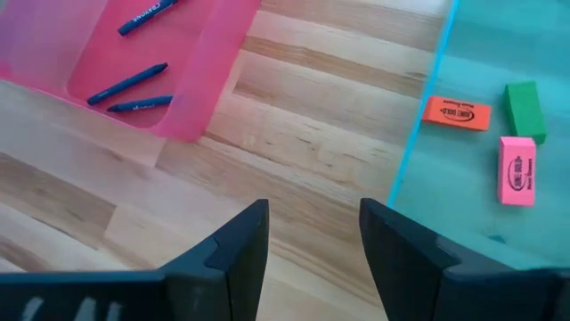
(1) Q: lateral offset of the pink eraser seen at (517, 152) from the end effector's fingertips. Use metres. Just the number. Count right as positive.
Solution: 0.155
(2) Teleop here — fingers closer to the blue crayon seen at (155, 69) or the pink bin seen at (68, 56)?
Solution: blue crayon
(3) Would the pink eraser seen at (517, 152) remain out ahead of the end effector after it moves 0.04 m forward?
Solution: yes
